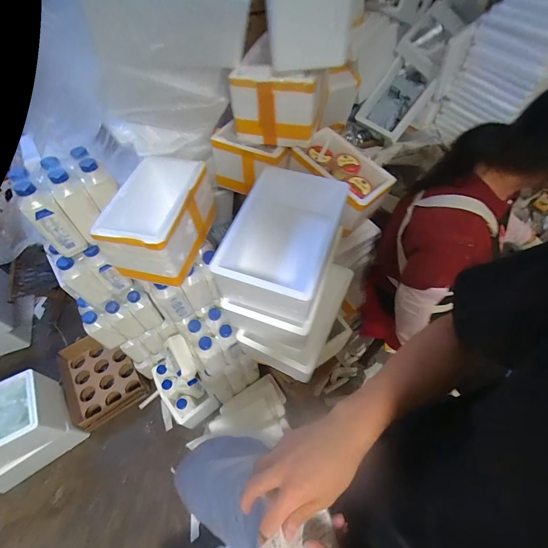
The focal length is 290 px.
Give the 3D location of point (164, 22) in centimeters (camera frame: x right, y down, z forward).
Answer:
(-25.0, -57.2, 66.6)

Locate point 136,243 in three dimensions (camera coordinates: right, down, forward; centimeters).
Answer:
(-28.4, -6.2, 59.9)

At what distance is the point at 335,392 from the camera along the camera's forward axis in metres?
1.308

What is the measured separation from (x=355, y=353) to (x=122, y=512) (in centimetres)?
113.4

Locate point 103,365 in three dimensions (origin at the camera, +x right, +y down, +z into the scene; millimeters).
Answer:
(-808, 436, 1375)

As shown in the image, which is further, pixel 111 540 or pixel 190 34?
pixel 111 540

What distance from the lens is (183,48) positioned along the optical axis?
2.350 feet

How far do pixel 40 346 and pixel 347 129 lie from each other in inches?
73.90

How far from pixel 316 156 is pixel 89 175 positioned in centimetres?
60.9

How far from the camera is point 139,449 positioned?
3.948 ft

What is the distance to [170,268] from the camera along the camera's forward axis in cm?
67.0

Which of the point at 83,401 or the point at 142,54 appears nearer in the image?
the point at 142,54

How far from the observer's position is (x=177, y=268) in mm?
690

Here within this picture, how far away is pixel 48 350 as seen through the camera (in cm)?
148.6

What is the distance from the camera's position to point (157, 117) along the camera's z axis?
887 millimetres

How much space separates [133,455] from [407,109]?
1904 mm

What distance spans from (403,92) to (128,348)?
1.600m

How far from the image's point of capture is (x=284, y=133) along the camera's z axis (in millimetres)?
823

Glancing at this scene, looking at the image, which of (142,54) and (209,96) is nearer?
(142,54)

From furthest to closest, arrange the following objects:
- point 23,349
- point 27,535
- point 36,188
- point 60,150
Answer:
point 23,349 > point 27,535 > point 60,150 > point 36,188

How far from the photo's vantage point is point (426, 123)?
1.296m

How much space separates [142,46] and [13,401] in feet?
3.848

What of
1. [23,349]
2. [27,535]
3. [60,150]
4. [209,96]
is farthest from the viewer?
[23,349]
